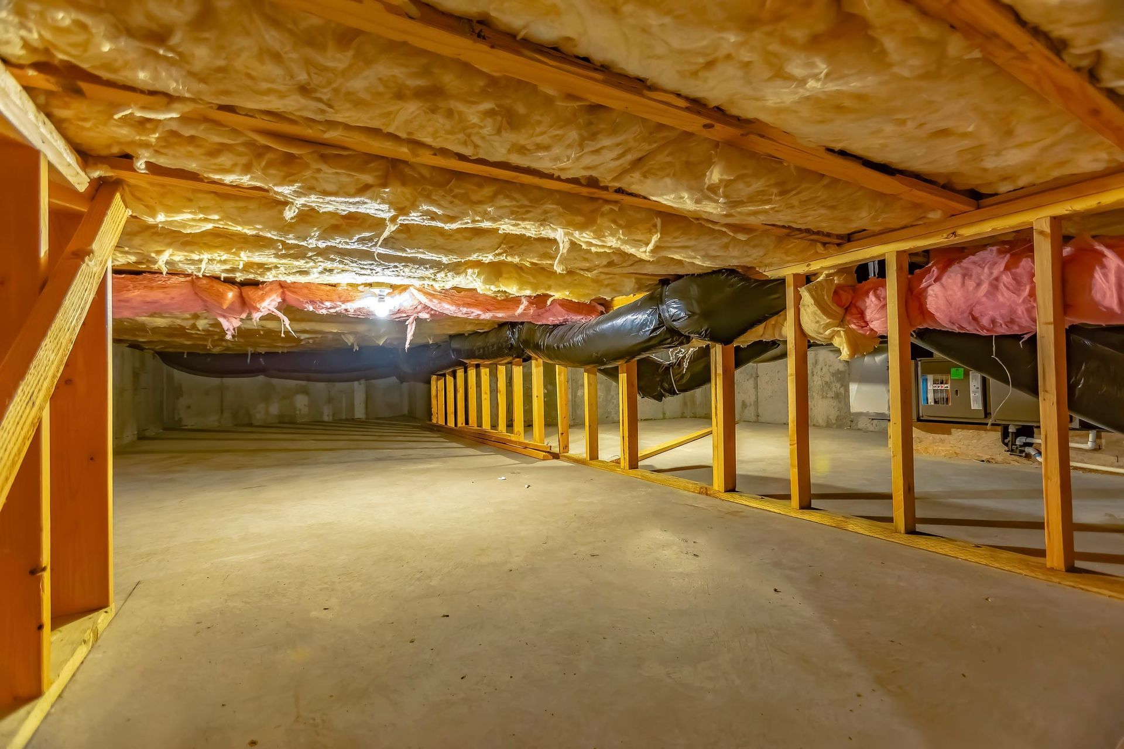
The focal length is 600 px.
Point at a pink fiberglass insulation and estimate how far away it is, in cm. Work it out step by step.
Pixel: (326, 300)
Endpoints: (113, 293), (599, 310)
Apparent size = sqrt((599 - 113)^2 + (310 - 293)^2) = 486 px
True size ≈ 291.2 cm
Distance = focal length * true size / apparent size = 600 * 291.2 / 486 = 359.5 cm
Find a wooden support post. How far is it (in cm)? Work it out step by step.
Pixel: (1054, 393)
Endpoints: (1048, 218), (1061, 568)
Apparent size = sqrt((1061 - 1048)^2 + (568 - 218)^2) = 350 px
True size ≈ 124.8 cm
Distance = focal length * true size / apparent size = 600 * 124.8 / 350 = 213.9 cm
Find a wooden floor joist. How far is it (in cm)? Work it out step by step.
Pixel: (354, 144)
Endpoints: (12, 76), (843, 239)
Apparent size = sqrt((843 - 12)^2 + (239 - 76)^2) = 847 px
True size ≈ 255.7 cm
Distance = focal length * true size / apparent size = 600 * 255.7 / 847 = 181.1 cm
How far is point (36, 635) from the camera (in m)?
1.493
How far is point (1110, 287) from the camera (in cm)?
199.5
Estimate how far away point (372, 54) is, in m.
1.404
